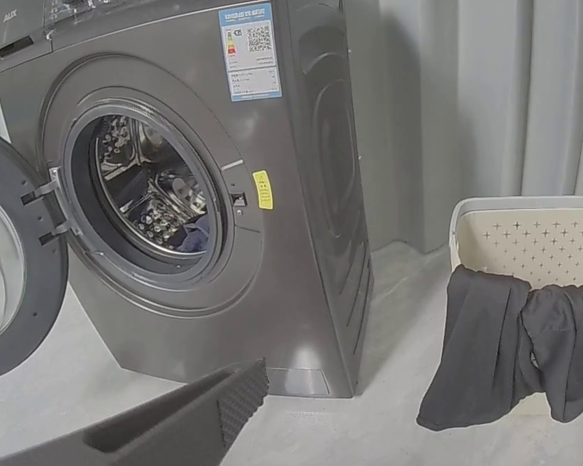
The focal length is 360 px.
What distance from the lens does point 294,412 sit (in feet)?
2.445

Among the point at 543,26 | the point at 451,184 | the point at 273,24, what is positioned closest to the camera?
the point at 273,24

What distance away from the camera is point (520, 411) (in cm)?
55.8

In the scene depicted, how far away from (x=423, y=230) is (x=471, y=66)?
497mm

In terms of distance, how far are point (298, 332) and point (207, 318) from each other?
0.560 feet

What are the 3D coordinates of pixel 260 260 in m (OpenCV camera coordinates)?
(-0.047, 0.042, 0.575)

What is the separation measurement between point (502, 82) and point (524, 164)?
289mm

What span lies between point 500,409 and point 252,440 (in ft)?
1.572

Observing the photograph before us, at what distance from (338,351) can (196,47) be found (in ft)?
1.716

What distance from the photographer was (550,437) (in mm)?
510

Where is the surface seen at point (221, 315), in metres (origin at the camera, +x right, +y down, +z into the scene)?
(-0.126, 0.145, 0.672)

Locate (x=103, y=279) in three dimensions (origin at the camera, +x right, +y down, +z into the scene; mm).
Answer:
(-382, 97, 743)

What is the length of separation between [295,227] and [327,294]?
13.1 cm

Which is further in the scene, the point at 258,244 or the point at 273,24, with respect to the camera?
the point at 258,244

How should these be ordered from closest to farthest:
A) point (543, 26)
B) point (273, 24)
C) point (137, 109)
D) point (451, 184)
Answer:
point (273, 24) < point (137, 109) < point (543, 26) < point (451, 184)

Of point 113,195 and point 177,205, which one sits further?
point 177,205

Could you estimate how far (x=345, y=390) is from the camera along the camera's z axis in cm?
70.4

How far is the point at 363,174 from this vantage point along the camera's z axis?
3.240 feet

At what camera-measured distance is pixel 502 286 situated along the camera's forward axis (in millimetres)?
408

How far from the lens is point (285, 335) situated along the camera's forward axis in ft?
2.138

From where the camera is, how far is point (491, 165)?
2.929 ft

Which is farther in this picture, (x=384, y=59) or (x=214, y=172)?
(x=384, y=59)

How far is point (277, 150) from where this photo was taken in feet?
1.534
